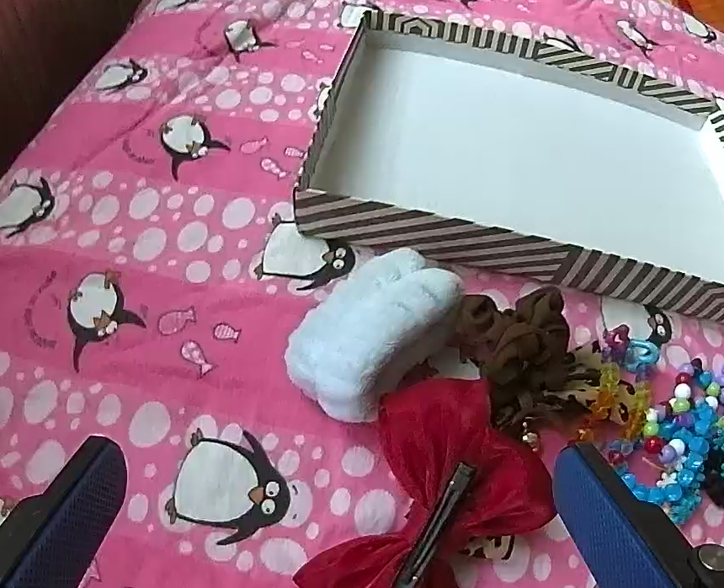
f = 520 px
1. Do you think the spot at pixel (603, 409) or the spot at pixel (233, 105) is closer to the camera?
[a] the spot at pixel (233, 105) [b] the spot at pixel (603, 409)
b
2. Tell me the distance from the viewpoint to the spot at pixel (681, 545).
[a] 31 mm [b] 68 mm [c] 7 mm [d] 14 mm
b
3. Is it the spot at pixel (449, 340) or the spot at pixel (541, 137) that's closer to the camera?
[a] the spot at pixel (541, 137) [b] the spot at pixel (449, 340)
b
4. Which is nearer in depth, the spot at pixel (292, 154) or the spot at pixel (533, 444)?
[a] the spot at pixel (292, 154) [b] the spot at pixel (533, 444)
b
